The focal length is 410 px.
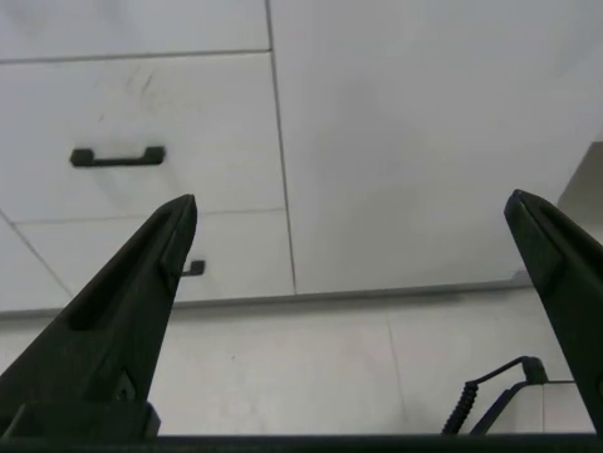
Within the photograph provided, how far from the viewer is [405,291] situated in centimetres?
81.0

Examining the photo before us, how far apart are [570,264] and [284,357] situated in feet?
2.290

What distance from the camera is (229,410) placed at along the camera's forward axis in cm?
68.9

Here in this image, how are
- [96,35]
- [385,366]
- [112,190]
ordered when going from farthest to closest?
1. [385,366]
2. [112,190]
3. [96,35]

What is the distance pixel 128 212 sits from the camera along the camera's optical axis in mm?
561

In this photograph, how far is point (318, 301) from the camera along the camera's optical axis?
0.813 m

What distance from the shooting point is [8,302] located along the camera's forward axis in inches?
28.43

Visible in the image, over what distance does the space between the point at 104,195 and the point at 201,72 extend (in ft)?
0.744

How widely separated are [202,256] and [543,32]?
512 mm

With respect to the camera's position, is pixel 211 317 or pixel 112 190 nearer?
pixel 112 190

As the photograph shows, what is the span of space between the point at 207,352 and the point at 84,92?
1.615 ft

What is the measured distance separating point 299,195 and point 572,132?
1.135 feet

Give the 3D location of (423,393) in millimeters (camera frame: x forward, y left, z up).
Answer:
(688, -211, -287)

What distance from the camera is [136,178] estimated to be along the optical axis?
1.699 ft

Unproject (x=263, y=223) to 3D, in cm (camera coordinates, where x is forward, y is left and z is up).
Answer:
(57.5, 5.3, 0.4)

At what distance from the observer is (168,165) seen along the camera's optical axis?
502 mm

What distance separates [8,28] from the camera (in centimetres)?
39.0

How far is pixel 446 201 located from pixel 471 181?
0.143ft

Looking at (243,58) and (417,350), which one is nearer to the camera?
(243,58)

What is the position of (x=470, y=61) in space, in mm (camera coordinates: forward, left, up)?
(411, -173, 169)

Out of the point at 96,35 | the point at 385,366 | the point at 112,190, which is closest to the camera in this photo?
the point at 96,35

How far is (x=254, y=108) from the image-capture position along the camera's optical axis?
0.446 metres
